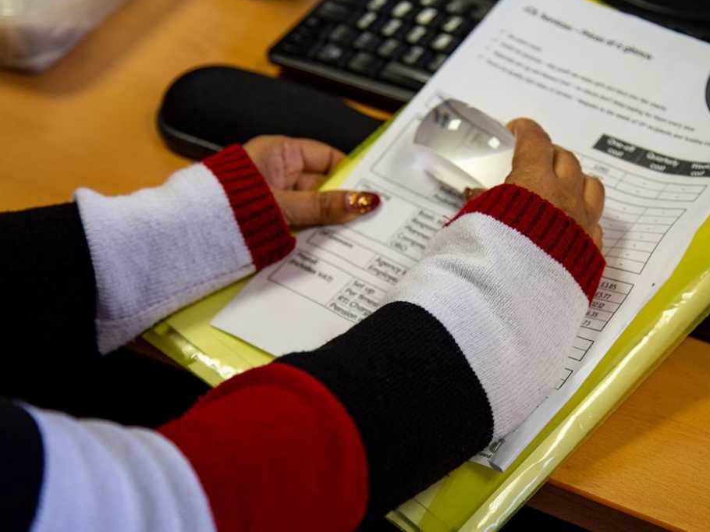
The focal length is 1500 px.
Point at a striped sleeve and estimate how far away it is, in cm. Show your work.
Pixel: (178, 242)
Endpoints: (97, 289), (270, 190)
Apparent size = √((270 - 97)² + (289 - 190)²) = 199 px
Actual size ≈ 10.8 cm
Distance from the camera = focal length × actual size / apparent size = 1500 × 10.8 / 199 = 81.4 cm
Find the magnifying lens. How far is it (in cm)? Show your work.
Pixel: (463, 146)
Endpoints: (420, 123), (509, 171)
Apparent size = √((509 - 420)² + (171 - 123)²) = 101 px
Actual size ≈ 5.9 cm
Distance from the camera = focal length × actual size / apparent size = 1500 × 5.9 / 101 = 87.6 cm
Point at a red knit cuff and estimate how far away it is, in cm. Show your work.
Pixel: (544, 231)
Endpoints: (487, 191), (603, 271)
Apparent size = √((603 - 487)² + (271 - 191)²) = 141 px
Actual size ≈ 7.5 cm
Distance from the camera = focal length × actual size / apparent size = 1500 × 7.5 / 141 = 79.8 cm
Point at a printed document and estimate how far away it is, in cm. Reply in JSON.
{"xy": [591, 111], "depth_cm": 89.5}
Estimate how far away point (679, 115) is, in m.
0.887
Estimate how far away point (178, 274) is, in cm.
81.0
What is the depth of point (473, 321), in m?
0.753
